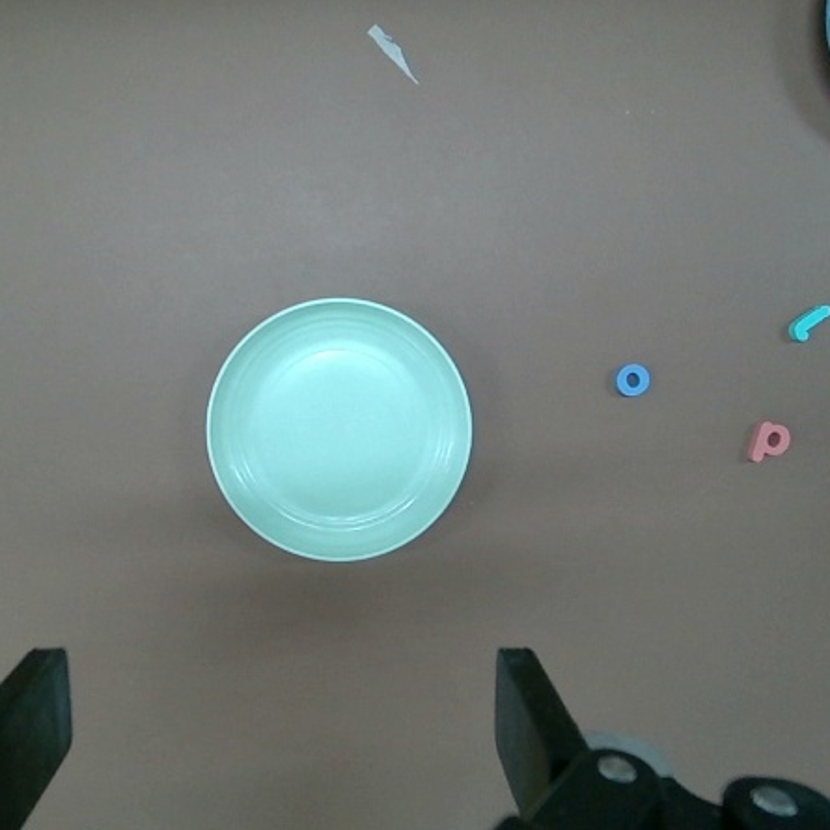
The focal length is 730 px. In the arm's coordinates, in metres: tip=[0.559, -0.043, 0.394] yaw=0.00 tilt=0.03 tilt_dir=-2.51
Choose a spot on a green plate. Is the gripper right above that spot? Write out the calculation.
Green plate: pixel (340, 428)
Going straight down, the gripper lands at: (331, 416)
Gap right in the picture ≈ 0.007 m
Gap up in the picture ≈ -0.009 m
Picture right, in the arm's axes = (cos(yaw), sin(yaw)) = (cos(0.00), sin(0.00)) = (1.000, 0.000)
Picture up, in the arm's axes = (-sin(yaw), cos(yaw)) = (0.000, 1.000)
Move = gap right × picture right + gap up × picture up = 0.007 × (1.000, 0.000) + (-0.009) × (0.000, 1.000) = (0.007, -0.009) m
Goal = tip + move = (0.559, -0.043) + (0.007, -0.009) = (0.566, -0.052) m
Length of the move = √(0.007² + (-0.009)²) = 0.011 m
Lined up (within 0.02 m)? 0.011 < 0.02, so yes
